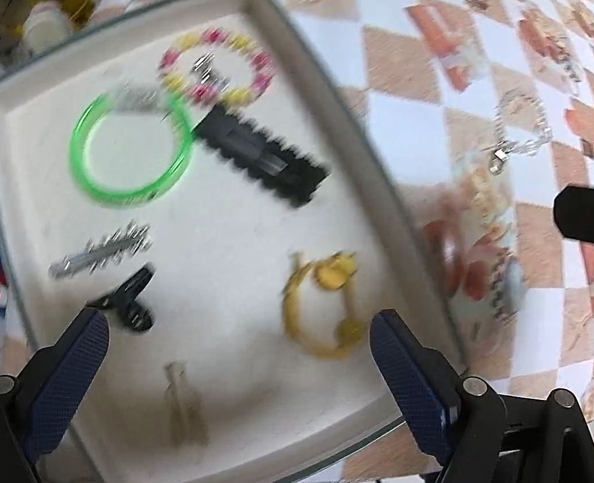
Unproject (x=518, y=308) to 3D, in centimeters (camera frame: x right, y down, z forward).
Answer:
(16.8, 5.2, 22.5)

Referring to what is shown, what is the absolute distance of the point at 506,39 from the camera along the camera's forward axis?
272 mm

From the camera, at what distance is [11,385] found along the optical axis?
0.196 ft

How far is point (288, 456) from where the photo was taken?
0.178 meters

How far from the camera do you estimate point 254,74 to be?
21.2cm

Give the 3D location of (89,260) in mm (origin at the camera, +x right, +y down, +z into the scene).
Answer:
(-116, 13, 175)

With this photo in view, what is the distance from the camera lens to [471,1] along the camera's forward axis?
27.5cm

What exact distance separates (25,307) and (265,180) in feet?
0.503

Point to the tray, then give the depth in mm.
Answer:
[285,12], 189 mm

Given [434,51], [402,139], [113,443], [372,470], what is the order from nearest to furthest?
1. [113,443]
2. [372,470]
3. [402,139]
4. [434,51]

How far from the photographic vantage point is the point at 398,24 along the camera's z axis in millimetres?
249

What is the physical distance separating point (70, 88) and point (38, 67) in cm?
3.0

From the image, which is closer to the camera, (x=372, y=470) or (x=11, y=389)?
(x=11, y=389)

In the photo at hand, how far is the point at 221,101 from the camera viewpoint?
20.2 cm

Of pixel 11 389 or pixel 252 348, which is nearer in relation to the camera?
pixel 11 389

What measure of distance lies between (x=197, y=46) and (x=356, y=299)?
0.637 feet

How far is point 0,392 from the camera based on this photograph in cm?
5.6

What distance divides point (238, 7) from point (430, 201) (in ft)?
0.635
